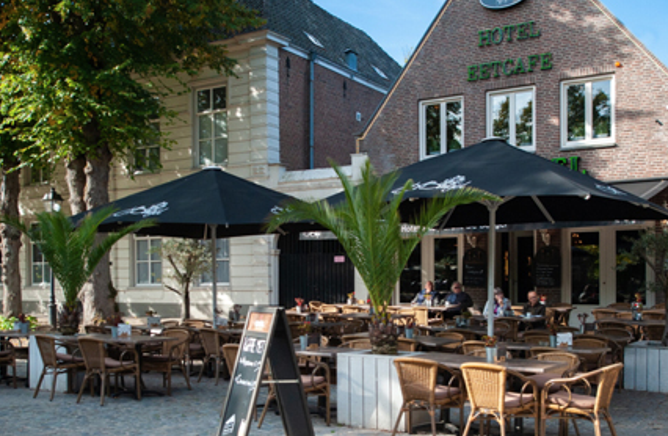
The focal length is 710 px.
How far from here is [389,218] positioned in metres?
7.57

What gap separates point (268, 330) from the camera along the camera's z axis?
245 inches

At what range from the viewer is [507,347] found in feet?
26.0

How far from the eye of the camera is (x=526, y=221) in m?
11.0

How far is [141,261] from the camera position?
2203cm

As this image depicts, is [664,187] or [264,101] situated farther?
[264,101]

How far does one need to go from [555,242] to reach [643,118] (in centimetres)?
325

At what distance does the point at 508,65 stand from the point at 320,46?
22.7 ft

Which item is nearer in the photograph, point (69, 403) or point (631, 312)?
point (69, 403)

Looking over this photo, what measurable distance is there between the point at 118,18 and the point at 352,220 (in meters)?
9.96

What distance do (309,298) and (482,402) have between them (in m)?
13.5

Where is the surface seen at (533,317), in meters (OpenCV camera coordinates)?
(3.15, 1.58, 11.54)

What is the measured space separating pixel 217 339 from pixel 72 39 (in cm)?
811

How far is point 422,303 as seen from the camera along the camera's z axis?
1498cm

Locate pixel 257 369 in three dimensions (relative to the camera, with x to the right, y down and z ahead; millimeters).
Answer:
(-656, 1306, 6091)

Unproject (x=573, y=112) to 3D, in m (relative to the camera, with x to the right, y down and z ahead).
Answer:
(5.42, -2.40, 16.92)

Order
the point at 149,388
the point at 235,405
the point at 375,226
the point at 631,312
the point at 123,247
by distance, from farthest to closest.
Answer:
the point at 123,247 > the point at 631,312 > the point at 149,388 > the point at 375,226 > the point at 235,405

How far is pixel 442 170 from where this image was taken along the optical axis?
826cm

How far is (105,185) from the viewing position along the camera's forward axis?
52.5 ft

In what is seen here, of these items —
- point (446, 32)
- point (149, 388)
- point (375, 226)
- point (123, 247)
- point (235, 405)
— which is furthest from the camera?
point (123, 247)

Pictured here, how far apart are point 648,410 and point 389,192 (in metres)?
3.87

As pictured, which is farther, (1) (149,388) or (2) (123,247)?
(2) (123,247)

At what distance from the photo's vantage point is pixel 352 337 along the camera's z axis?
8.63 metres
